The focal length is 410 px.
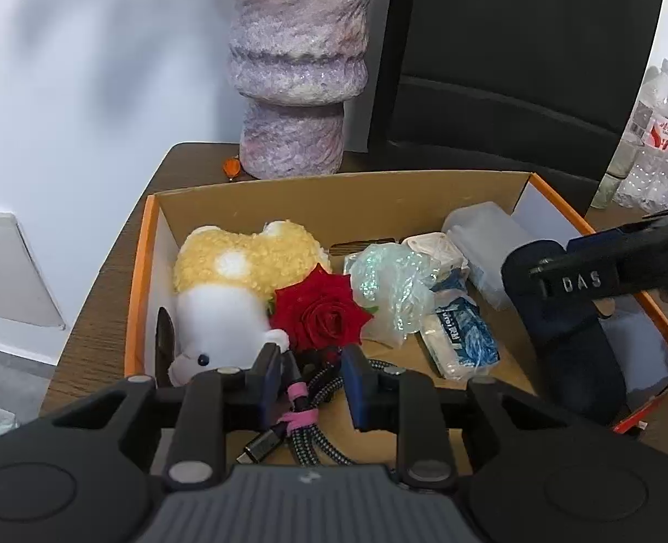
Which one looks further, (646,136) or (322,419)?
(646,136)

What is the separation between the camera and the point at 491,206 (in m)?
0.33

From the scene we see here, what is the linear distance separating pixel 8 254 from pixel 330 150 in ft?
2.12

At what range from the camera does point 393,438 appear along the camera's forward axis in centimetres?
21.6

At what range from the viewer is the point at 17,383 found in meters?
0.88

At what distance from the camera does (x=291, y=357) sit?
21.7cm

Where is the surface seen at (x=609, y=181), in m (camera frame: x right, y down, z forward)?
(0.349, -0.108, 0.422)

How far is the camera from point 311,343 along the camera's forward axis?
0.745ft

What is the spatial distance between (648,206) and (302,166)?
518mm

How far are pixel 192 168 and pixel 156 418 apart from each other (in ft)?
1.18

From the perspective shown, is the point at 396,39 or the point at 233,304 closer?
the point at 233,304

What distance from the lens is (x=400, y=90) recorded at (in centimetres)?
32.0

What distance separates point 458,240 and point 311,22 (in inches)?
7.98

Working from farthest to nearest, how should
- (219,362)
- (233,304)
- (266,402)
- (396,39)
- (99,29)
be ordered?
(99,29)
(396,39)
(233,304)
(219,362)
(266,402)

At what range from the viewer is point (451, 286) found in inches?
10.54

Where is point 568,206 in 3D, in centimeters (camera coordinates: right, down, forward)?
(19.3, -5.1, 29.4)

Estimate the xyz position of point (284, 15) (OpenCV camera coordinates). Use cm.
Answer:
(-3.5, -19.1, 26.1)

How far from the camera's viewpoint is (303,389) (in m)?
0.21

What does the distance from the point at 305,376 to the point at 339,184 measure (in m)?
0.14

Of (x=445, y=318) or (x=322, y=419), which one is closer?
(x=322, y=419)

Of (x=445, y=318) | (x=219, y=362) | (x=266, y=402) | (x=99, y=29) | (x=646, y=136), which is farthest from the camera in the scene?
(x=646, y=136)

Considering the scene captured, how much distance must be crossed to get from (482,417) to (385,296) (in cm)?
16.1

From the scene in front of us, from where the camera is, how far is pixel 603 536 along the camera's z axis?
0.130 feet
